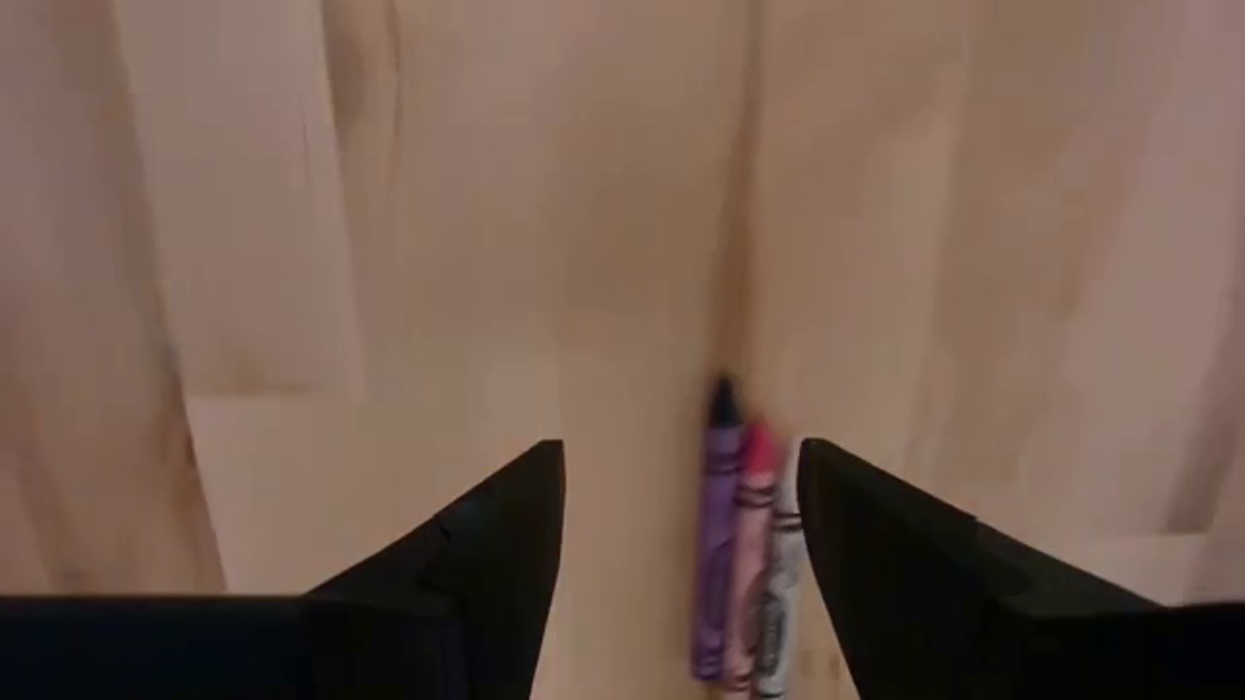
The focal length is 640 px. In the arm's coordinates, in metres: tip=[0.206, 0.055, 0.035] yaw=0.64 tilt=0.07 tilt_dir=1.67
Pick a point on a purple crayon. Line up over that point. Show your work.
Purple crayon: pixel (724, 446)
Spot straight below the gripper: (664, 373)
Error right in the picture ≈ 0.015 m
Error up in the picture ≈ -0.020 m
Picture right, in the arm's axes = (cos(yaw), sin(yaw)) = (cos(0.64), sin(0.64)) = (0.802, 0.597)
Picture up, in the arm's axes = (-sin(yaw), cos(yaw)) = (-0.597, 0.802)
Move = error right × picture right + error up × picture up = 0.015 × (0.802, 0.597) + (-0.020) × (-0.597, 0.802) = (0.024, -0.007) m
Goal = tip + move = (0.206, 0.055) + (0.024, -0.007) = (0.230, 0.048) m
Distance to move = √(0.024² + (-0.007)²) = 0.025 m
Already lined up (within 0.02 m)? 0.025 ≥ 0.02, so no
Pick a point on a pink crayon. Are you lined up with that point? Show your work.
Pink crayon: pixel (753, 496)
Spot straight below the gripper: (664, 373)
Error right in the picture ≈ 0.024 m
Error up in the picture ≈ -0.034 m
Picture right, in the arm's axes = (cos(yaw), sin(yaw)) = (cos(0.64), sin(0.64)) = (0.802, 0.597)
Picture up, in the arm's axes = (-sin(yaw), cos(yaw)) = (-0.597, 0.802)
Move = error right × picture right + error up × picture up = 0.024 × (0.802, 0.597) + (-0.034) × (-0.597, 0.802) = (0.040, -0.013) m
Goal = tip + move = (0.206, 0.055) + (0.040, -0.013) = (0.246, 0.042) m
Distance to move = √(0.040² + (-0.013)²) = 0.042 m
Lined up (within 0.02 m)? 0.042 ≥ 0.02, so no
